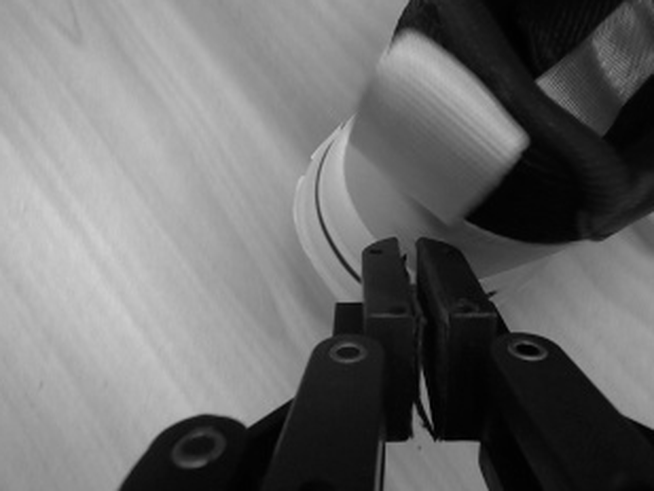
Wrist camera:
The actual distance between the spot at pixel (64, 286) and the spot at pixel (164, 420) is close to 2 inches.
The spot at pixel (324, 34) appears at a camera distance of 7 inches.
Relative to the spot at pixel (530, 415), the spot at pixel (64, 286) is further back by 5 inches.
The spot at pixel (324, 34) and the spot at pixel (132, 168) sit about 4 inches from each other.
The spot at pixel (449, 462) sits 6 inches from the camera.
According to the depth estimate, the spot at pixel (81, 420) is 6 inches from the camera.
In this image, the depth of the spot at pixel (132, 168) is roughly 7 inches.
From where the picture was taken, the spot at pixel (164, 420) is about 6 inches away.
